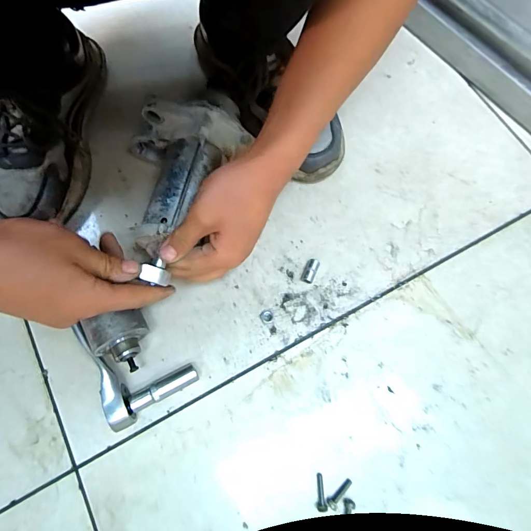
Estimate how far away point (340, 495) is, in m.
0.31
